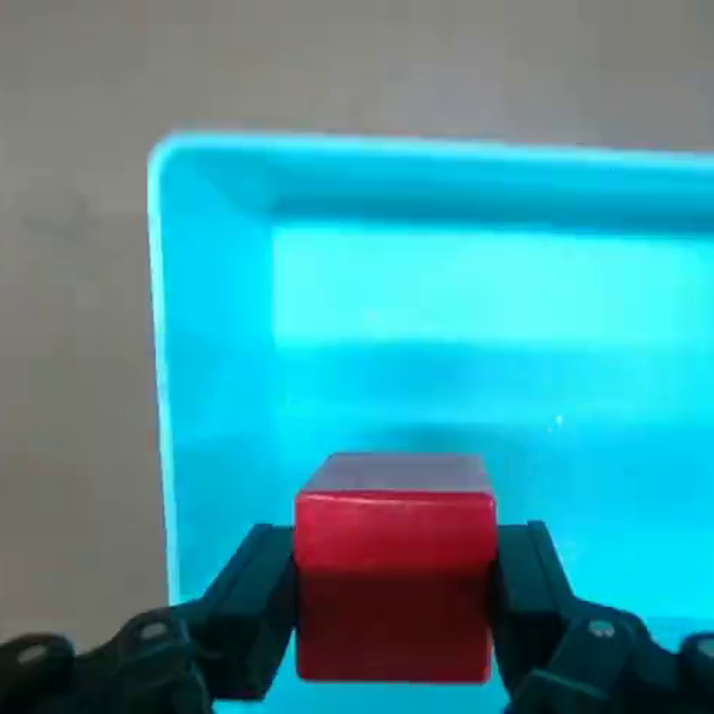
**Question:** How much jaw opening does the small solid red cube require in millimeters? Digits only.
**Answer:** 41

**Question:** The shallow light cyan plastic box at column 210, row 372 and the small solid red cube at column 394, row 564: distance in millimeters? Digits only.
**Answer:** 141

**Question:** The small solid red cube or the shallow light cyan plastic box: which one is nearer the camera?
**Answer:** small solid red cube

